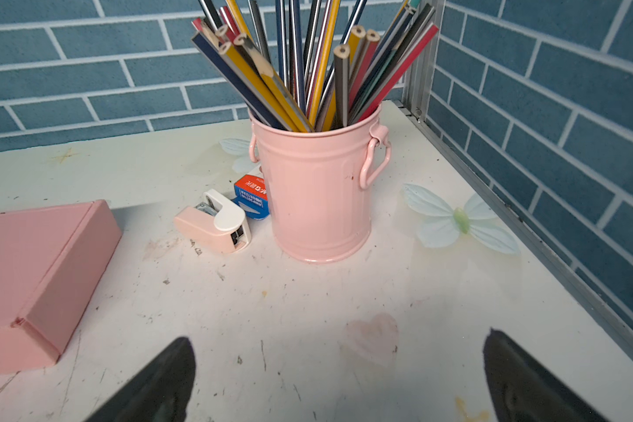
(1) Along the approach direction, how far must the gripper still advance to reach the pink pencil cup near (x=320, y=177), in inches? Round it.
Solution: Approximately 5 in.
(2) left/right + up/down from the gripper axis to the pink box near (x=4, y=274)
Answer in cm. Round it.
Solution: Go 22 cm left and 5 cm down.
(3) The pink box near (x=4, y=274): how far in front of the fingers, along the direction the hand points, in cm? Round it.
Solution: 9 cm more.
